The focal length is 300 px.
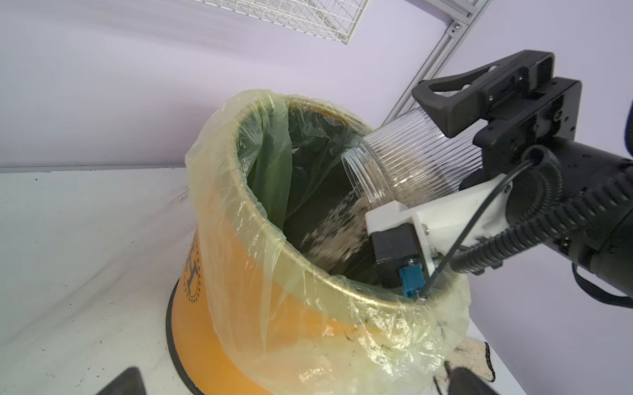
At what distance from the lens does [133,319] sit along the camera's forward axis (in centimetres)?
34.7

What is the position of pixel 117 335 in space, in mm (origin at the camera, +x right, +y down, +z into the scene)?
(-229, 149, 330)

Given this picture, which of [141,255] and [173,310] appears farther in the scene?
[141,255]

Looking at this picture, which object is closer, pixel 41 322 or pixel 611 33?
pixel 41 322

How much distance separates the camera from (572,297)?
572 millimetres

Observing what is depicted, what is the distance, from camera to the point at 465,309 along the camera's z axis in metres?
0.236

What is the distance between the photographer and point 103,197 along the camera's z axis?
431 millimetres

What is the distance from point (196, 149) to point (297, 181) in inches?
5.78

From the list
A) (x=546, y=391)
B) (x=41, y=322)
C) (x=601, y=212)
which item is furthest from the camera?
(x=546, y=391)

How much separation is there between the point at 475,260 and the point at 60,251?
447 millimetres

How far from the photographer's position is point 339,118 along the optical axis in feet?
1.100

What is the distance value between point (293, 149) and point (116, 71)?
0.272 meters

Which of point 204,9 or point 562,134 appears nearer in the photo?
point 562,134

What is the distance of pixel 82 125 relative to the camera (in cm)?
42.6

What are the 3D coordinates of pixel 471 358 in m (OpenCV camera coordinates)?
(0.284, 0.278, 0.557)

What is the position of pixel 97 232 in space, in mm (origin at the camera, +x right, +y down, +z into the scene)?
(-298, 44, 394)

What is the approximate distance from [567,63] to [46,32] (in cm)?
78.7

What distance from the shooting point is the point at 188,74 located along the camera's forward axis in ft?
1.511

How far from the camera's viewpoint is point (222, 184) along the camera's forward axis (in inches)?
7.97

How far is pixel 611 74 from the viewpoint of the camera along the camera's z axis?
528 millimetres

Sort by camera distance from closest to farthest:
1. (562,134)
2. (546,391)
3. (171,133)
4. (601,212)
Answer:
(601,212), (562,134), (171,133), (546,391)

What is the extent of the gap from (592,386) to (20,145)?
1005 millimetres

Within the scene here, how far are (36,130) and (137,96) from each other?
0.136m
